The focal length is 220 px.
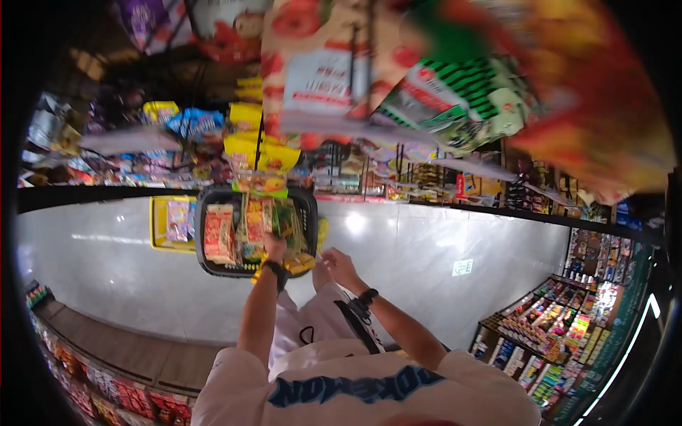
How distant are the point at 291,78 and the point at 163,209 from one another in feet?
4.002

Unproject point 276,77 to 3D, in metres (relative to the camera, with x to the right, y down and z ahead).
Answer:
(-0.089, -0.177, 0.212)

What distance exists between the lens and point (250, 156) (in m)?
0.417

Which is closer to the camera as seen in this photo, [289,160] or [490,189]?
[289,160]

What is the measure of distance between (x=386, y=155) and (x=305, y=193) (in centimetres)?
40.9

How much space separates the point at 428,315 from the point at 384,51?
214.0 centimetres

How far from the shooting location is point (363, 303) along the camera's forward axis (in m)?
0.528

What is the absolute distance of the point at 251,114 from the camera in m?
0.370

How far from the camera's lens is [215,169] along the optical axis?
73.1 centimetres

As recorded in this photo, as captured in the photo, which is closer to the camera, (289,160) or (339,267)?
(289,160)

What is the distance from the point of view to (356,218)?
145.0cm

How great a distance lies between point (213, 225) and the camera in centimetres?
78.4

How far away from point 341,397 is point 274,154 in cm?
45.1

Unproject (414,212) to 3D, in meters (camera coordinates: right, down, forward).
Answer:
(0.488, -0.079, 1.623)

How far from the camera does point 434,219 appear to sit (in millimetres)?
1693

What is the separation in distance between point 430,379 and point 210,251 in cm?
88.1

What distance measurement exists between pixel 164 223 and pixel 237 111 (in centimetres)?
105.4

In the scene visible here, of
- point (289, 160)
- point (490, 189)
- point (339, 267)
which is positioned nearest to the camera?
point (289, 160)

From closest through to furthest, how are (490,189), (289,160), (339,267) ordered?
(289,160), (339,267), (490,189)

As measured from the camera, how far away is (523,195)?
0.642 metres

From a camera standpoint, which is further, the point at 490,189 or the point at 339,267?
the point at 490,189

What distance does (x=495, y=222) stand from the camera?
1.905m

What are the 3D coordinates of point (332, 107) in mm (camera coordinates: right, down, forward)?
(-25, -160, 273)
